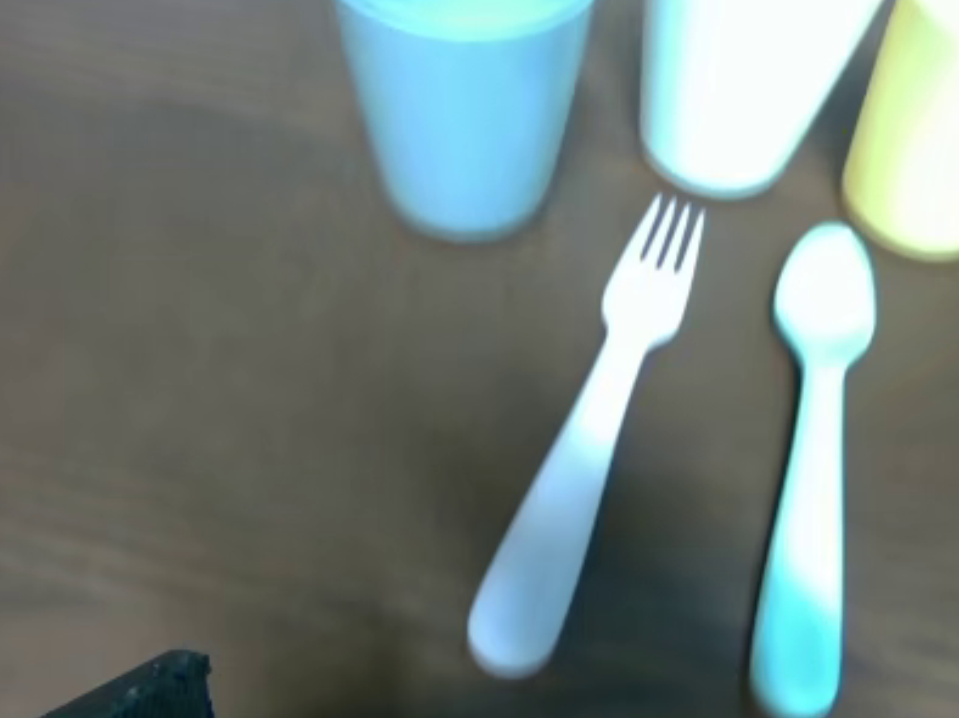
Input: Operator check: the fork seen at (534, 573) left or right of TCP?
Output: The fork seen at (534, 573)? left.
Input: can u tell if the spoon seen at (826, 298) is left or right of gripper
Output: Right, judging by the image.
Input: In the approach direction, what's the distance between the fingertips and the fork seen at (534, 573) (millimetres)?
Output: 92 mm or so.
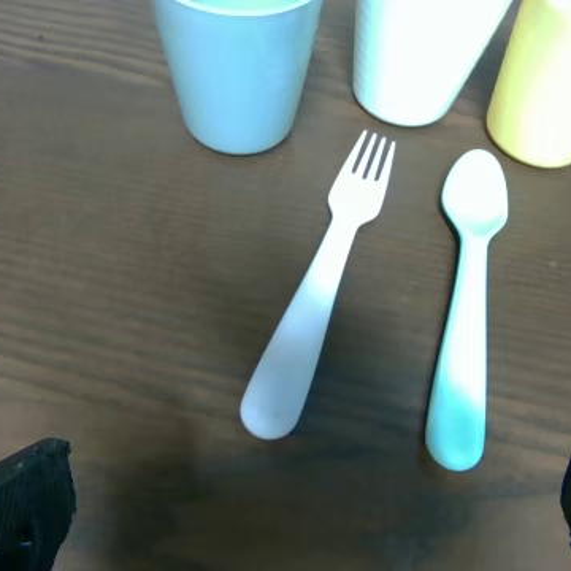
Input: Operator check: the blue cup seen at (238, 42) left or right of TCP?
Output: The blue cup seen at (238, 42)? left.
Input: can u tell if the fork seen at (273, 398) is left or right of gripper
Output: Left, judging by the image.
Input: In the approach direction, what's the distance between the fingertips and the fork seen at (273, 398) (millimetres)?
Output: 85 mm or so.
